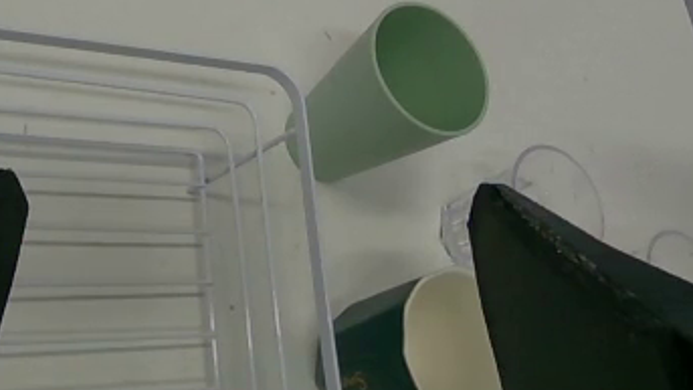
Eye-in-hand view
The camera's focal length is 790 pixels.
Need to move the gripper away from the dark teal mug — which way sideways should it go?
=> Left.
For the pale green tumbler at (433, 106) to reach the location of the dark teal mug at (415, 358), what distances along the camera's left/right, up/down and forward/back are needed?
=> 3.1 cm to the left, 13.0 cm down and 11.1 cm back.
